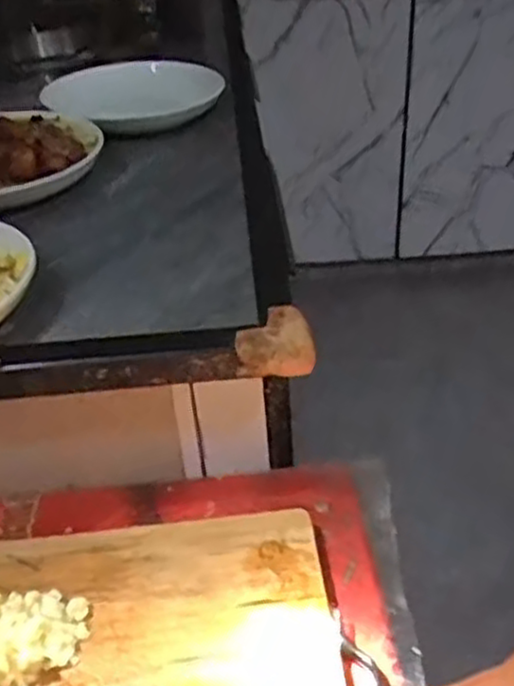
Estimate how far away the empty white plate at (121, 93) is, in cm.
80.7
